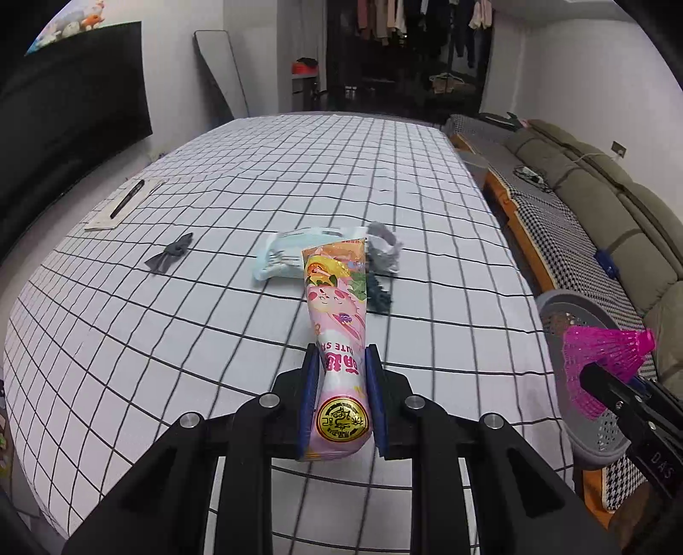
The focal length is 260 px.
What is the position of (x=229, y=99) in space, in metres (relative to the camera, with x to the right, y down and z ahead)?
(-1.005, -1.671, 1.751)

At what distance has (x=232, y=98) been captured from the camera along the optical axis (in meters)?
1.752

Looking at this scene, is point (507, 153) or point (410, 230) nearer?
point (410, 230)

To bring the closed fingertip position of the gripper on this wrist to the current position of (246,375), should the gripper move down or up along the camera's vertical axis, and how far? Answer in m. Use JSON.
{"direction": "down", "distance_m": 0.033}

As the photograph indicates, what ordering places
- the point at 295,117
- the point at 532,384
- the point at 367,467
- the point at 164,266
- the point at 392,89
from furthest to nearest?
the point at 392,89, the point at 295,117, the point at 164,266, the point at 532,384, the point at 367,467

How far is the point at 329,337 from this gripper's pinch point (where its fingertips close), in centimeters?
2.4

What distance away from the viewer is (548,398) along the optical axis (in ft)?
0.521

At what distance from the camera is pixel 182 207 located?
0.352 m

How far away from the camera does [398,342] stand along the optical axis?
0.679ft

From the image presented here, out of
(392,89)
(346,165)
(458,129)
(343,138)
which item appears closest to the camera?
(346,165)

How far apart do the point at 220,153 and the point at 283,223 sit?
40.8cm

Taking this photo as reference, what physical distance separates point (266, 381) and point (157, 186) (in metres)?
0.496

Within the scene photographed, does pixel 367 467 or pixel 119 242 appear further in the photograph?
pixel 119 242

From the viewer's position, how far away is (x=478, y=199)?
0.399 meters

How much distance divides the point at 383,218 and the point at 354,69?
3651 mm

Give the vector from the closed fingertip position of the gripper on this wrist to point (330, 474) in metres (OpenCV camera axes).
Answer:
(-0.007, 0.085, 0.005)

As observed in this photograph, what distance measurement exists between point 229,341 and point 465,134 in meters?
2.841

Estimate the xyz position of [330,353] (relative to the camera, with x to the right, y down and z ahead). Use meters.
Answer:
(-0.005, 0.027, 0.105)

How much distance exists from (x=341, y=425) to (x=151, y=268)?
28.5 cm

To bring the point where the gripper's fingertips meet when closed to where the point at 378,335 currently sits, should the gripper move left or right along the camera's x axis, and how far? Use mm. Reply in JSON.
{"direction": "right", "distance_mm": 31}

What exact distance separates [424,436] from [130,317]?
0.283 m

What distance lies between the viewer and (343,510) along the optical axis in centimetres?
11.8

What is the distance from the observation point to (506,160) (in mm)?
1681

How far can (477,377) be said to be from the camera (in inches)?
7.21

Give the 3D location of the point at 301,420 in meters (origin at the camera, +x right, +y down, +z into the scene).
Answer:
(-0.013, 0.042, 0.074)

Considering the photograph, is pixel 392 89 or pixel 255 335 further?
pixel 392 89

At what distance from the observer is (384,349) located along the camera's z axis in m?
0.202
